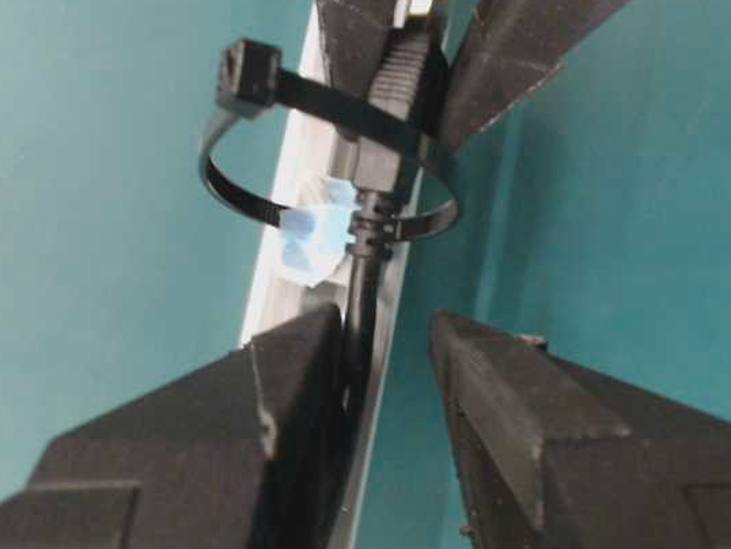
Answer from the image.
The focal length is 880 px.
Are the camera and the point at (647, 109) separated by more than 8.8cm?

yes

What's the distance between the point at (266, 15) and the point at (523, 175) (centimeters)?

The distance is about 7.2cm.

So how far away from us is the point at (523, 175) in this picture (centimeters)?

Somewhere near 21.1cm.

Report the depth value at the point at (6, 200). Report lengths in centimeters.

Approximately 19.5cm.

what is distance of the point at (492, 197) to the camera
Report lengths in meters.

It's roughly 0.209m from the lens.

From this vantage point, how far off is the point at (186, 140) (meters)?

That's 0.203m.

